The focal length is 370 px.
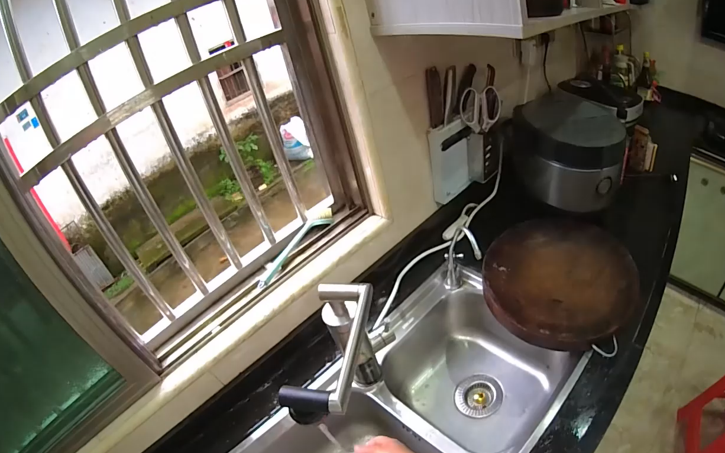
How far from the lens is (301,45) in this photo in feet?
2.11

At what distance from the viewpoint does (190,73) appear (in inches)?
22.07

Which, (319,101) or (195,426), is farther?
(319,101)

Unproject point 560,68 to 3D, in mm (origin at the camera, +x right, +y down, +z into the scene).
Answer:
(835, -685, 1283)

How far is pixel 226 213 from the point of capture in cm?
401.4

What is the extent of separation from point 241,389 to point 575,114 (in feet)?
3.27

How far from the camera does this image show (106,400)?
1.590 ft

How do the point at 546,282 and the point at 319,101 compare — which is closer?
the point at 546,282

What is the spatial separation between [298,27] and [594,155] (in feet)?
2.34

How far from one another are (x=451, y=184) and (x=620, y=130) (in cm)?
45.2

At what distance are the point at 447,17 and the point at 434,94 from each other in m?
0.27

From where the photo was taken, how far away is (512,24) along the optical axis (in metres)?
0.39

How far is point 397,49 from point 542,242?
1.676 ft

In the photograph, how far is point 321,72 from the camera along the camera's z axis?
0.66 meters

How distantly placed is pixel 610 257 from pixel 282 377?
0.75m

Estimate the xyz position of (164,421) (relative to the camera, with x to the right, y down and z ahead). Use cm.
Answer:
(-37.1, 35.4, 53.0)

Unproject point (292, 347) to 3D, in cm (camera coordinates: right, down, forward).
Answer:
(-14.4, 24.6, 70.8)

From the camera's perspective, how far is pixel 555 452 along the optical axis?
1.402 ft

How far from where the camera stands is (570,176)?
2.488 ft

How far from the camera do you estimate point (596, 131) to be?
0.71 m
